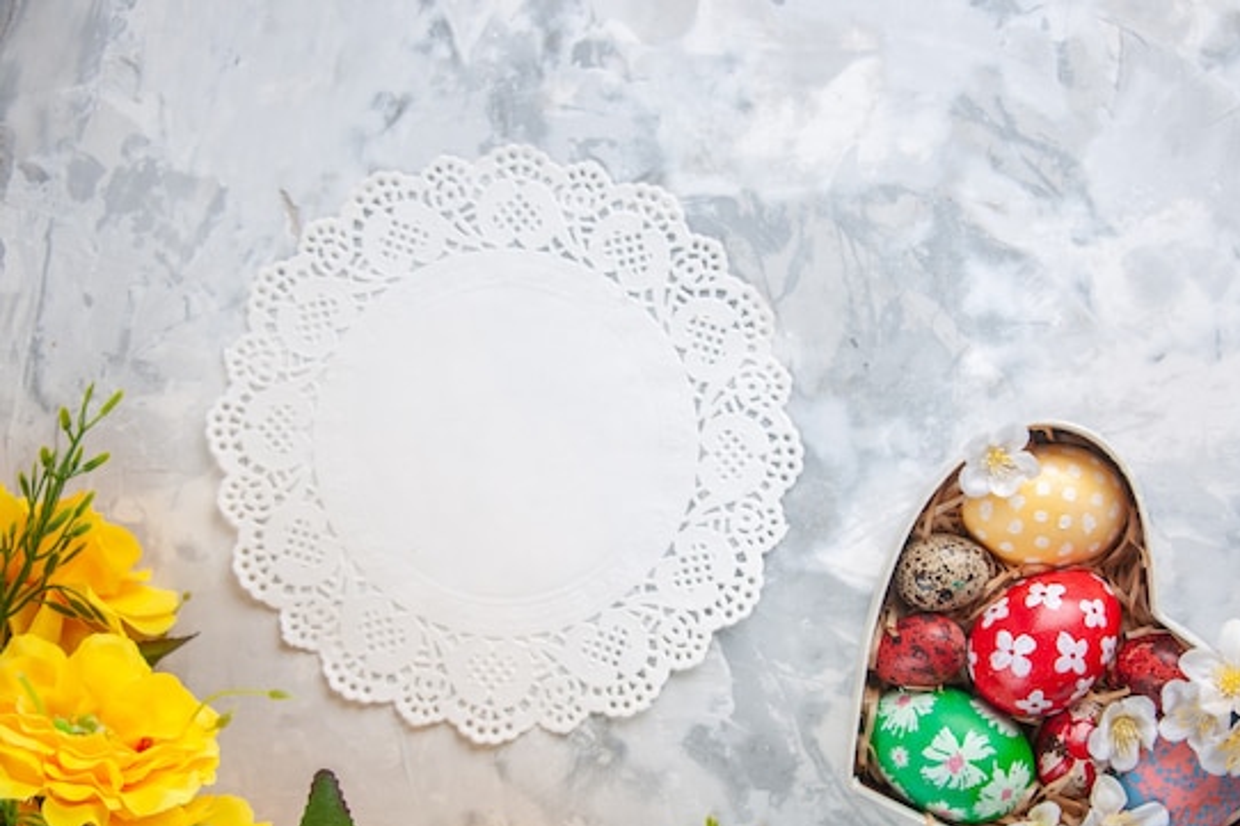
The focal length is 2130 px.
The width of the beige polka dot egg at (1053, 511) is forty-one millimetres.
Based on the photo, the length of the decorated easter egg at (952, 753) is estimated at fifty-eight millimetres.
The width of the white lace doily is two hundred fourteen millimetres.
